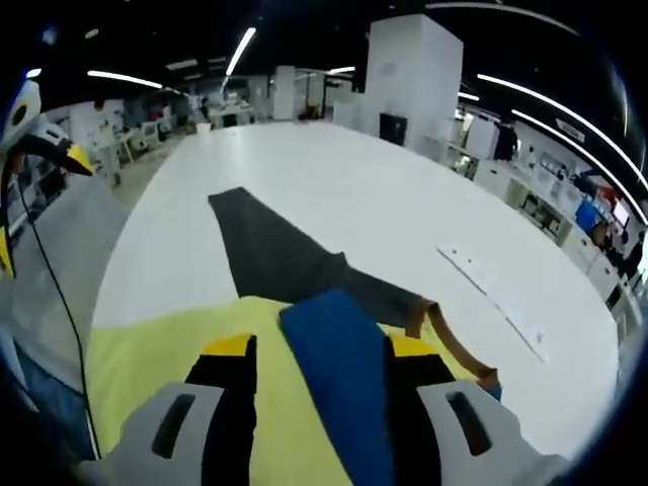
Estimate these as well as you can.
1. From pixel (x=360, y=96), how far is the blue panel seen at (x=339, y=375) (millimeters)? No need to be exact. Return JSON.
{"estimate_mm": 3613}
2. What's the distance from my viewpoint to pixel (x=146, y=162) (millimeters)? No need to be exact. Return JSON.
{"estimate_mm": 3223}
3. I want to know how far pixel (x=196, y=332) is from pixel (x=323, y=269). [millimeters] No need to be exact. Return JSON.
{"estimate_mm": 176}
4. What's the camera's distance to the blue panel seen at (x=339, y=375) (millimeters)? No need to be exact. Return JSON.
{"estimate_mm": 172}
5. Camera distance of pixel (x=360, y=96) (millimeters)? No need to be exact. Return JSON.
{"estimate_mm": 2760}
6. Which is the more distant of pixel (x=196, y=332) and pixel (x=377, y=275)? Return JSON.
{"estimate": "pixel (x=377, y=275)"}
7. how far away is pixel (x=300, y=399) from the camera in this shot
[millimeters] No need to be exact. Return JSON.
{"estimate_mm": 152}
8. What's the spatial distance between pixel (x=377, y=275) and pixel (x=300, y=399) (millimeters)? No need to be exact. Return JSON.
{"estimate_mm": 187}
